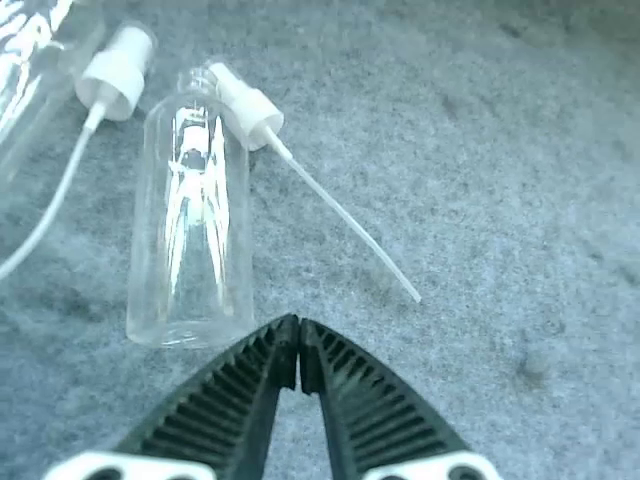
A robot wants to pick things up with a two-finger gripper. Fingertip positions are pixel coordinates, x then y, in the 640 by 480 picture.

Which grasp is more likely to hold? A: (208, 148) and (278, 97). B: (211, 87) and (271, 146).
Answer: A

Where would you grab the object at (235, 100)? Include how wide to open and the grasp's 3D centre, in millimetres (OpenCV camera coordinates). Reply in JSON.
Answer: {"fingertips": [[203, 151], [275, 86]], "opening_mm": 55, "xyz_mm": [-42, -58, 213]}

